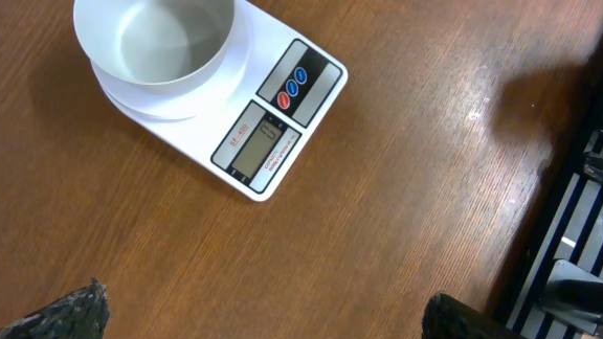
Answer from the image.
- By how much, and which way, is the scale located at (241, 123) off to the side of the gripper? Report lengths in millimeters. Number only. Positive means right.
= -26
- How far forward along the gripper's axis does the scale sit relative to the gripper's fingertips? Report lengths in millimeters. Number only.
= 228
